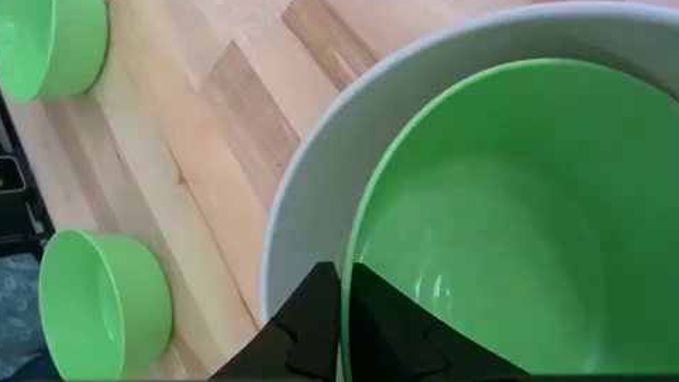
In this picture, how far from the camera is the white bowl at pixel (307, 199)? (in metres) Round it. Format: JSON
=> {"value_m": 0.15}
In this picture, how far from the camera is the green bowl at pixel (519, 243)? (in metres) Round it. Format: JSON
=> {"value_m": 0.14}
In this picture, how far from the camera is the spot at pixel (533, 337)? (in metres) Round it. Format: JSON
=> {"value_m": 0.14}
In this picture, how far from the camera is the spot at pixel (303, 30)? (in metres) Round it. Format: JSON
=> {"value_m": 0.23}
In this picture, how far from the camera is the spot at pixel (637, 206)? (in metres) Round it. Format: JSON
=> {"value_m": 0.13}
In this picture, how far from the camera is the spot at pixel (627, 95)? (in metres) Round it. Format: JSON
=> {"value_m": 0.11}
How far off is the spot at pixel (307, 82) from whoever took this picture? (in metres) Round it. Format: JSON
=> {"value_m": 0.23}
